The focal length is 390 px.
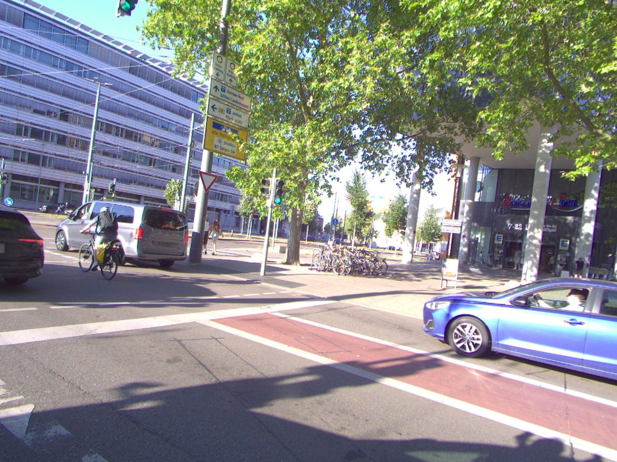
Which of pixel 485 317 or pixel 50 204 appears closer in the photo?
pixel 485 317

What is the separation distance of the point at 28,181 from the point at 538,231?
199ft

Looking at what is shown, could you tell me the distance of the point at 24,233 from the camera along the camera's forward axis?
20.8 ft

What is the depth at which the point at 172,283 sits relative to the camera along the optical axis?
9.93m

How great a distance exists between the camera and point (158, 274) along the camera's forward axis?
1113cm

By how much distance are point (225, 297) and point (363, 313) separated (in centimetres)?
320

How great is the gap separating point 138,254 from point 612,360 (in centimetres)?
1079

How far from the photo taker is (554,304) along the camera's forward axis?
679 centimetres

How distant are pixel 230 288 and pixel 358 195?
28690 mm

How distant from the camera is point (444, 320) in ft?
20.8

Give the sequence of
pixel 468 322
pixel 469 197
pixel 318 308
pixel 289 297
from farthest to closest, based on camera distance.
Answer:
pixel 469 197
pixel 289 297
pixel 318 308
pixel 468 322

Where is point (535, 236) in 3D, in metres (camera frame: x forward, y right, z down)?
(22.37, 13.39, 0.30)

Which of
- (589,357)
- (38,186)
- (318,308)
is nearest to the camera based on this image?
(589,357)

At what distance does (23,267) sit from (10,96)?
57902 mm

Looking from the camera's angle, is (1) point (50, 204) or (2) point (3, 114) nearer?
(2) point (3, 114)

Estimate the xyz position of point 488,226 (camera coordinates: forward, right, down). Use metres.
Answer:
(37.96, 17.93, -0.45)

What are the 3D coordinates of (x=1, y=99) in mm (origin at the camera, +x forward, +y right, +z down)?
(50069, -38281, -15730)

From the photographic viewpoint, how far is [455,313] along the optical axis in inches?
245

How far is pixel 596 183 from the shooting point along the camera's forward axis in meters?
26.4

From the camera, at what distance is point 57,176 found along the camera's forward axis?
5507 cm

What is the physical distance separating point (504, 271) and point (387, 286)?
71.4 feet

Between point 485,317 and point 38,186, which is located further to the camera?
point 38,186

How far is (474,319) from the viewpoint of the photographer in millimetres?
6116
